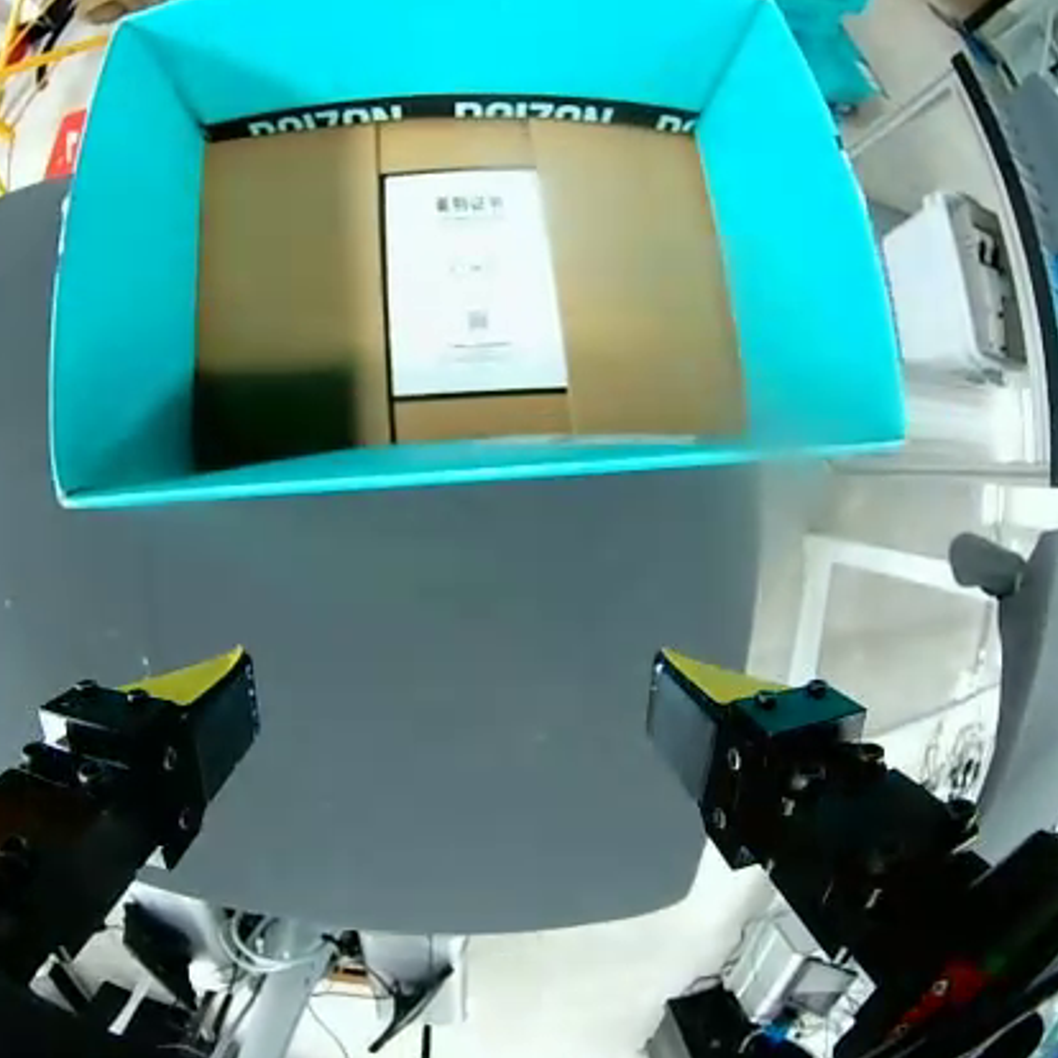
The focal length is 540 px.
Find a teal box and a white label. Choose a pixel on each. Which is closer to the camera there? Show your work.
Teal box: pixel (407, 476), depth ~ 19.7 cm
White label: pixel (466, 274), depth ~ 34.7 cm
Depths: 19.7 < 34.7
Closer to the camera: teal box
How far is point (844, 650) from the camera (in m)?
0.495
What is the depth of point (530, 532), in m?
0.351
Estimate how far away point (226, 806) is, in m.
0.351
